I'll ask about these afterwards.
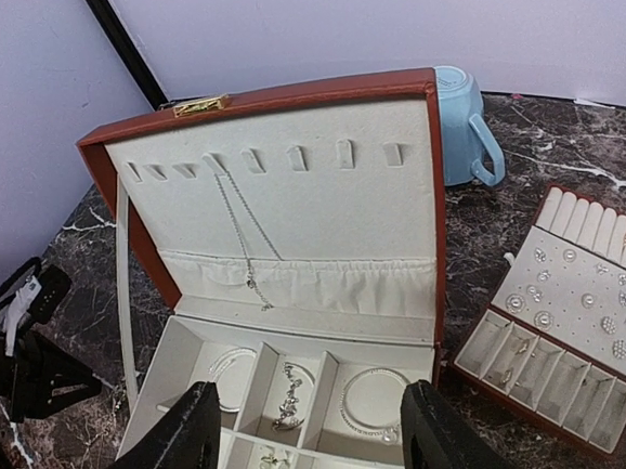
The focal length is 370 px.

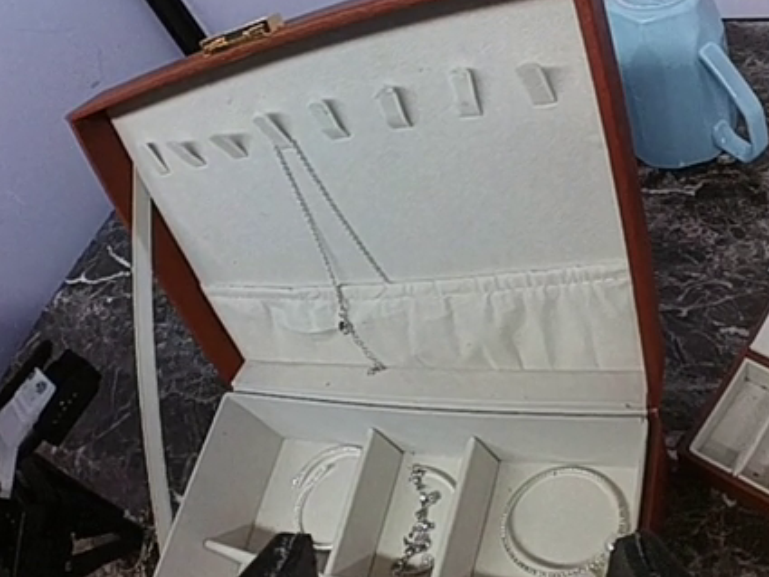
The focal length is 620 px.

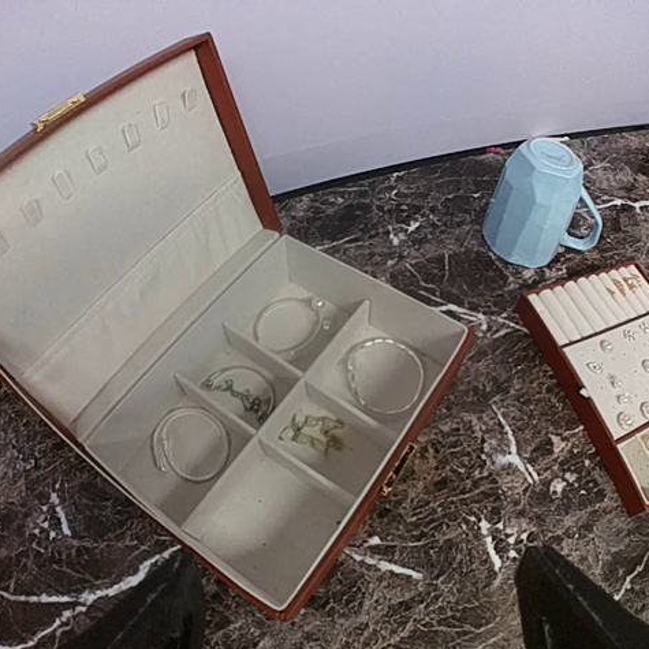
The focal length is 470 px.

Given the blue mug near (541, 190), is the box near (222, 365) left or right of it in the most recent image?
left
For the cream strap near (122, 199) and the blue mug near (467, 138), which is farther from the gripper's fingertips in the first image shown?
the blue mug
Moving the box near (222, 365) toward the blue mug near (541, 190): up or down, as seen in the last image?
up
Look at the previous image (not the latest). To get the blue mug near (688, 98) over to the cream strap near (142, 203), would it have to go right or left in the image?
left
